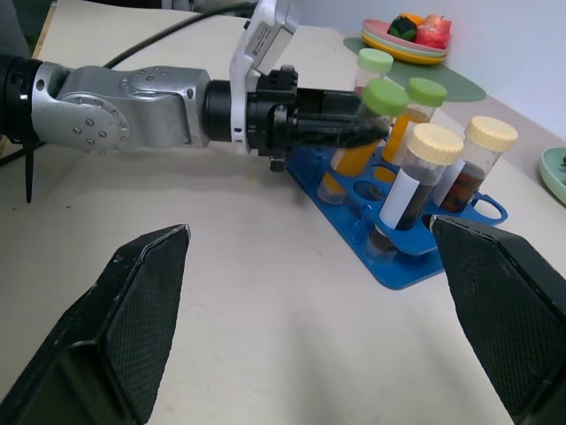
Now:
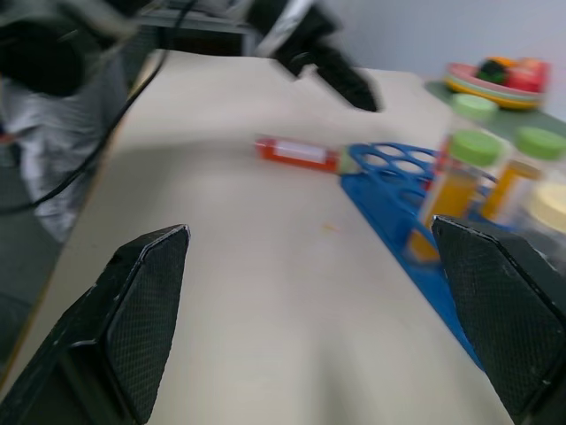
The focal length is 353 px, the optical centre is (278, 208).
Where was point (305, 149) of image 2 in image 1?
hidden
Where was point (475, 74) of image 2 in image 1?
[386, 30]
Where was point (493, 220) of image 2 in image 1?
[393, 162]
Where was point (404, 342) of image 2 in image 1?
[319, 268]
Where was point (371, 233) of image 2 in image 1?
[291, 180]
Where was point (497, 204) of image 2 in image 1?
[396, 148]
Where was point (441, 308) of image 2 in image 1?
[350, 239]
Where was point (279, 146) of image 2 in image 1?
hidden
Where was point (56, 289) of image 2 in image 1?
out of view
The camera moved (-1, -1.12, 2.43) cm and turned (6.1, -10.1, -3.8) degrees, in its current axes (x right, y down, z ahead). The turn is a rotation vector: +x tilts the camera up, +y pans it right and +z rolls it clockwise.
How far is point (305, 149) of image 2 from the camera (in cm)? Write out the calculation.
Same point in image 1: hidden, so can't triangulate
Depth by eye ≈ 39.0 cm
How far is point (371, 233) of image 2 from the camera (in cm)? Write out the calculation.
Same point in image 1: (291, 180)
Lens distortion: small
Corrected for the turn = (291, 180) rotated by (-6.1, 10.1, 3.8) degrees = (355, 221)
Shift in x = 355 - 371 = -16 px
Pixels from centre = 355 - 278 = 77 px
Depth = (focal length · move right - pixels from centre · move ahead) / shift = (353 · (-1) - 77 · 2.43) / (-16) = (-353 - 187.11) / (-16) = -540.11 / (-16) = 33.8 cm
